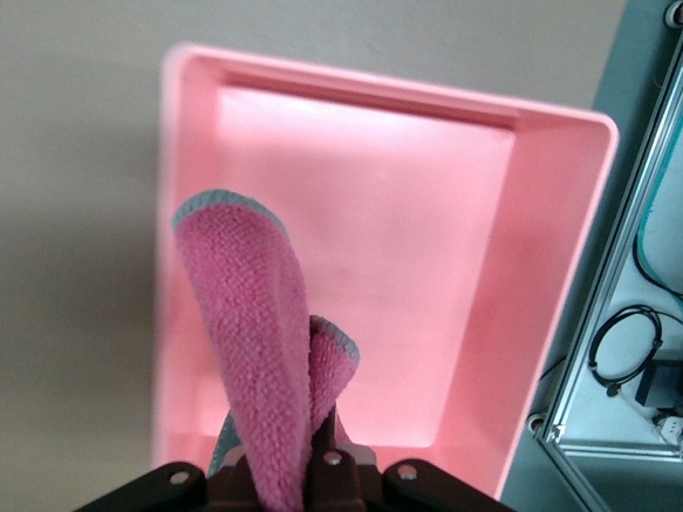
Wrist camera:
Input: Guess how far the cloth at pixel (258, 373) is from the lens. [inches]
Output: Roughly 4.3in.
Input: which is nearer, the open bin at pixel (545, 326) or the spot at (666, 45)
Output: It looks like the open bin at pixel (545, 326) is nearer.
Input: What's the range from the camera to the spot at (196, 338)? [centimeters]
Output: About 34.9cm.
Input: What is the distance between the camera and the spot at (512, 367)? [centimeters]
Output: The depth is 32.9cm.
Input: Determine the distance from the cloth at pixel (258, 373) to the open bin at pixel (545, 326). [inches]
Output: Best guess: 9.5in.
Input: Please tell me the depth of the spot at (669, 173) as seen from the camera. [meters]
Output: Its depth is about 1.108m.
